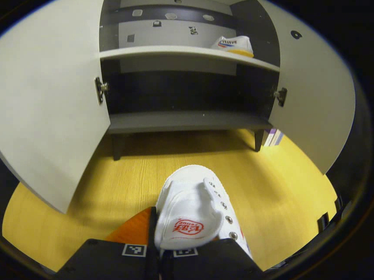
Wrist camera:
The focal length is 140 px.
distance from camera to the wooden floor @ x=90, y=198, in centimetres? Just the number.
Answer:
24.6
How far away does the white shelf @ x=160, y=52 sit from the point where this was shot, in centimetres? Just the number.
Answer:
21.9
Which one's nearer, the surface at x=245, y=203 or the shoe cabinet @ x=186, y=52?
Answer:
shoe cabinet @ x=186, y=52
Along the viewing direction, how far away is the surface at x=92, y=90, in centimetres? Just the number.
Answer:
20.1
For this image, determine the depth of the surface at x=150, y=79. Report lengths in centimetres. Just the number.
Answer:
48.6
